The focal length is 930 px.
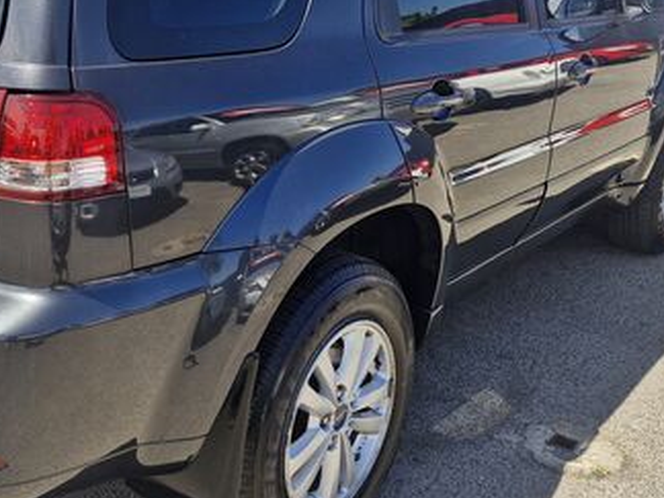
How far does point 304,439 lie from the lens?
2.31 meters

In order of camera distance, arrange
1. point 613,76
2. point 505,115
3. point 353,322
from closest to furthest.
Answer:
point 353,322, point 505,115, point 613,76

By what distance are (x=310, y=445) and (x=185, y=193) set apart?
2.68ft

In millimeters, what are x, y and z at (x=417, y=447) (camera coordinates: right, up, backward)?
(254, -607, -2995)

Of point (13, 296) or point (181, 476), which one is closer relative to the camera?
point (13, 296)

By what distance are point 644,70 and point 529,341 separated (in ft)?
4.13

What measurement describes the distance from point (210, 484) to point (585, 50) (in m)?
2.18

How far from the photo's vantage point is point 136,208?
5.61ft

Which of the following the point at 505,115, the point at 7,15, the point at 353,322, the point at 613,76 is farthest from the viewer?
the point at 613,76

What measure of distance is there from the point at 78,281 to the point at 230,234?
0.36 meters

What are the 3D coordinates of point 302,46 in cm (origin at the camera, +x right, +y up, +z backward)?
(-7, 46, -210)

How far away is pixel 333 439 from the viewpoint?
7.87 feet

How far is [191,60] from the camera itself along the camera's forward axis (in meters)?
1.82

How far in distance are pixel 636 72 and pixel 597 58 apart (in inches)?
18.6

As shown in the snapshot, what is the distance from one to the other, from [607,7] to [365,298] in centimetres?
203

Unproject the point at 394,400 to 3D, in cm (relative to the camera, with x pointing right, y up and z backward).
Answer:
(16, -41, -263)

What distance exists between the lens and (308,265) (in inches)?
85.4

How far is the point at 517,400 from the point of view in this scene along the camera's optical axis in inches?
131

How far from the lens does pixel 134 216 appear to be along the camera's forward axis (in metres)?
1.71

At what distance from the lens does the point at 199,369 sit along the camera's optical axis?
75.0 inches

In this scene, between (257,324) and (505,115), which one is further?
(505,115)

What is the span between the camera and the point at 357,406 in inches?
97.0

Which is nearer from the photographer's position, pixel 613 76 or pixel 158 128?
pixel 158 128
